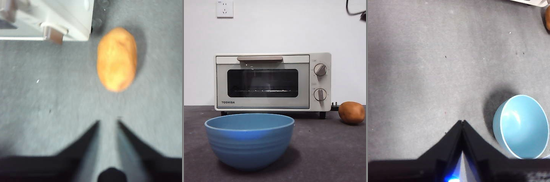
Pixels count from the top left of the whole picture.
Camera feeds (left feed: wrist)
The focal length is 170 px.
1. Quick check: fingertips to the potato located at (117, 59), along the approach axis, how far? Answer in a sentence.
In the pointing direction, the distance still to close between the jaws and the potato located at (117, 59) is 12.0 centimetres.
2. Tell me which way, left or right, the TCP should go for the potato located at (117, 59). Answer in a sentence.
From the hand's current position, the potato located at (117, 59) is to the right.
